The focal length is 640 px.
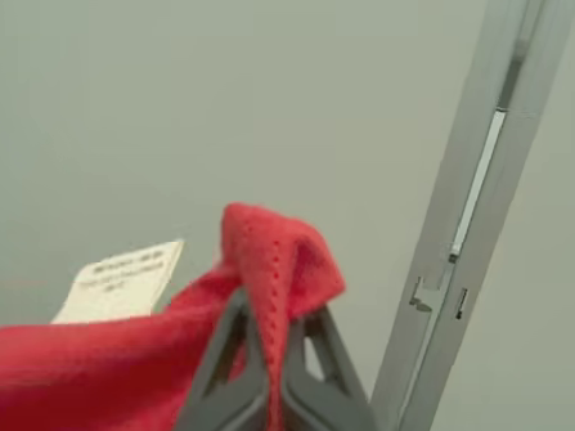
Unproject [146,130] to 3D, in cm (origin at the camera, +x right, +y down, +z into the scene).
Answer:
(-13.6, -8.2, 61.2)

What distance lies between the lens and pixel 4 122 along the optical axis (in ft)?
2.22

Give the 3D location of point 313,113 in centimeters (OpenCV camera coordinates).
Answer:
(2.2, -8.7, 54.9)

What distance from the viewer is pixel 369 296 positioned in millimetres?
559

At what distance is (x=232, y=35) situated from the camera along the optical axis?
563 millimetres

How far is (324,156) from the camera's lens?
55.3 centimetres

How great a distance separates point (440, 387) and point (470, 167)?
0.19 metres

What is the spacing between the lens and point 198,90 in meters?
0.58

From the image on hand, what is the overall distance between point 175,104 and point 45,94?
15.6cm

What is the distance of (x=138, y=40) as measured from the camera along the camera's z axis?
597 millimetres

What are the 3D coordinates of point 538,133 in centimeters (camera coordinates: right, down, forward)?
(18.9, -6.2, 49.2)

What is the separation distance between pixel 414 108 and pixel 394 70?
0.115 feet

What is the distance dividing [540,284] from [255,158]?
0.26 m

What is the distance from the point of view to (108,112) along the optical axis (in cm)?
62.5

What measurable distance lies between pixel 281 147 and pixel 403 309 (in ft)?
0.58

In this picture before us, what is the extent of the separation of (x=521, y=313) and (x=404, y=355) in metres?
0.10

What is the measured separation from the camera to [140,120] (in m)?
0.61

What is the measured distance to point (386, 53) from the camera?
52.1cm
